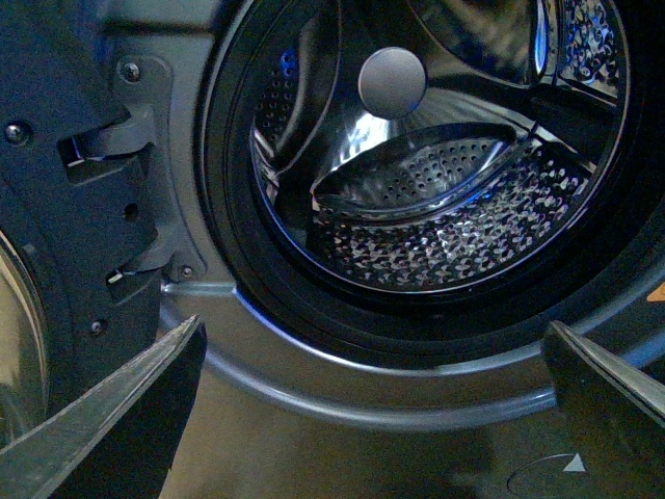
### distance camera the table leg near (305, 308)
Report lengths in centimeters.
I don't see any table leg in this image.

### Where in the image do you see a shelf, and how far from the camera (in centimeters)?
This photo doesn't show any shelf.

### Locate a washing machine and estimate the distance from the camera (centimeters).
(343, 386), 39.1 cm

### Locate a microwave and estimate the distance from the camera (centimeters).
I'd need a view that shows the microwave, and this one doesn't.

